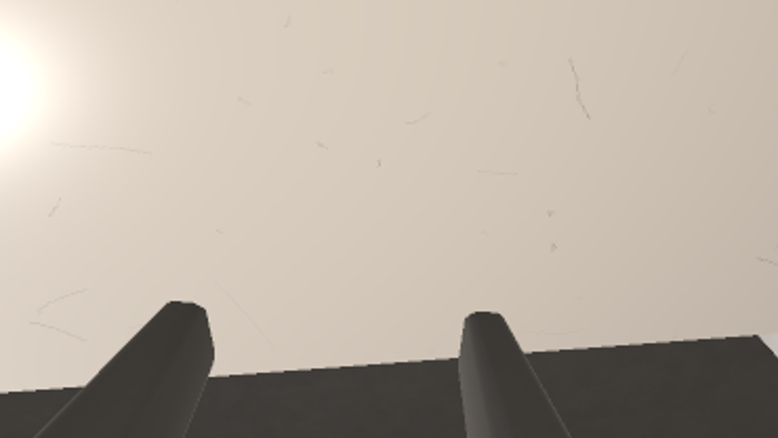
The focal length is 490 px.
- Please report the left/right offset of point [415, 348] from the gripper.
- The left/right displacement of point [415, 348] relative to the tool tip is 1.9 cm to the right.
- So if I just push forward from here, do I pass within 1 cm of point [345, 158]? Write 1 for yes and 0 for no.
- 0
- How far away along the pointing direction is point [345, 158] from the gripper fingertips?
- Point [345, 158] lies ahead of the gripper tips, along the gripper axis, by 4.6 cm.
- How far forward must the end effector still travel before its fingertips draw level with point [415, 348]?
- Projected onto the approach axis, the distance from the fingertips to point [415, 348] comes to 4.5 cm.
